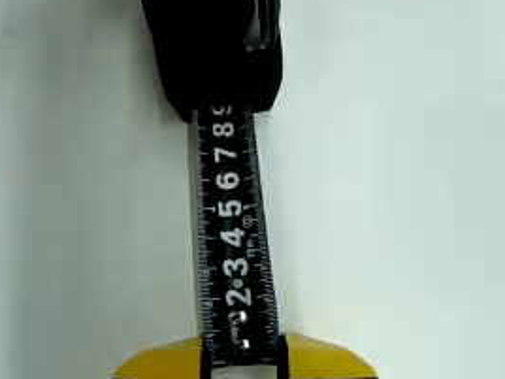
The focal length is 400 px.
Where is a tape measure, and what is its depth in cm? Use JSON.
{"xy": [240, 329], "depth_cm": 11.7}
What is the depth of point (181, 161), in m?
0.15
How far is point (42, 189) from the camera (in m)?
0.15
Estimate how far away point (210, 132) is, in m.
0.14
